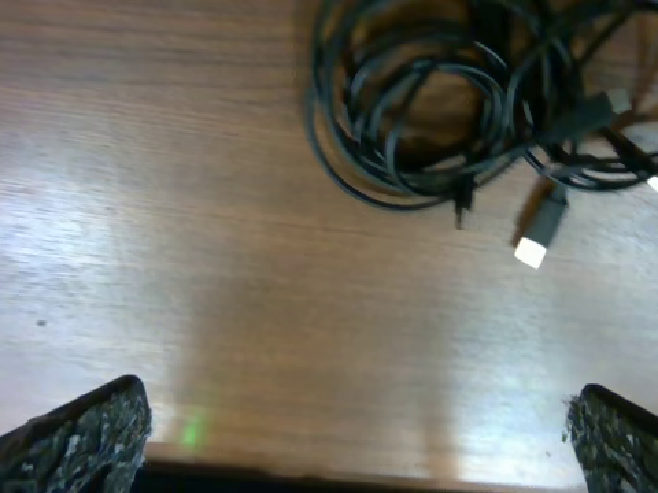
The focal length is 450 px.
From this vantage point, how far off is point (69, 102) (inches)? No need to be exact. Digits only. 8
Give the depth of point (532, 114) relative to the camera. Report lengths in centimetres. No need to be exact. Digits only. 18
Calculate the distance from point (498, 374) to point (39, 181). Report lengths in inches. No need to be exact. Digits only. 11
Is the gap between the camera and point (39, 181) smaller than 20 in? Yes
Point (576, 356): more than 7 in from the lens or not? Yes
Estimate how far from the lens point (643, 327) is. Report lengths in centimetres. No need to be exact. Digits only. 25
